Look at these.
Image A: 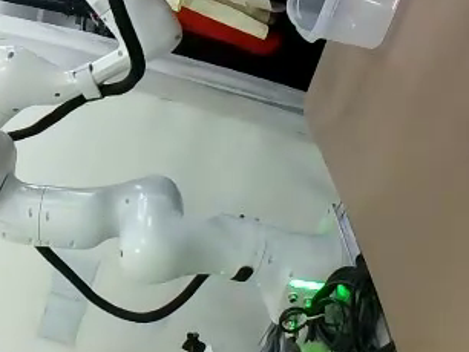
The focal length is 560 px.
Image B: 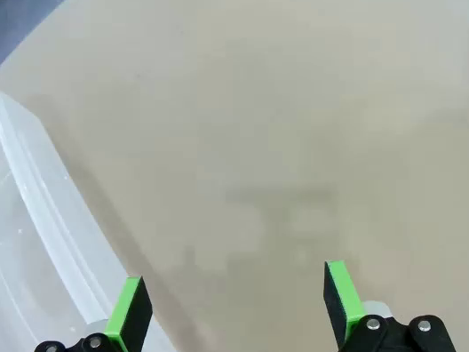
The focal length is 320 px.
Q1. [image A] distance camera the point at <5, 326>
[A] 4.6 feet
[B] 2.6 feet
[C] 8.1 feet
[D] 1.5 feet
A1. [C] 8.1 feet

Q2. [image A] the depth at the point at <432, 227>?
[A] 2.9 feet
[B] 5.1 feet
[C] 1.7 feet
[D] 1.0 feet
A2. [C] 1.7 feet

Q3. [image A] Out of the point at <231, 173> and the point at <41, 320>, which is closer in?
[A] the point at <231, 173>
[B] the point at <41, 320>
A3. [A] the point at <231, 173>

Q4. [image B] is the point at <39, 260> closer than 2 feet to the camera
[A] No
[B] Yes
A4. [B] Yes

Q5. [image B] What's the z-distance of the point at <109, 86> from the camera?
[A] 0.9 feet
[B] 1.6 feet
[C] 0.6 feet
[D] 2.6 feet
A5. [A] 0.9 feet

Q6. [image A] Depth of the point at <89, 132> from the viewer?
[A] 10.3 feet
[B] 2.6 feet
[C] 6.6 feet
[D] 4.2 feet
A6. [C] 6.6 feet

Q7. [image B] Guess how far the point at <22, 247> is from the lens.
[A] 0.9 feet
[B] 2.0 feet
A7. [A] 0.9 feet

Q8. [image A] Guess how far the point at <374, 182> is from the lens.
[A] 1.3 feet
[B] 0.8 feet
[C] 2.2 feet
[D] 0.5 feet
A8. [C] 2.2 feet

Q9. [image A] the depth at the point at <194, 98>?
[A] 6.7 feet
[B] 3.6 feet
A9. [A] 6.7 feet

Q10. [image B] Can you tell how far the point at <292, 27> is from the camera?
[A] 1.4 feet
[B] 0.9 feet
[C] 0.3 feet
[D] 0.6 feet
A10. [B] 0.9 feet

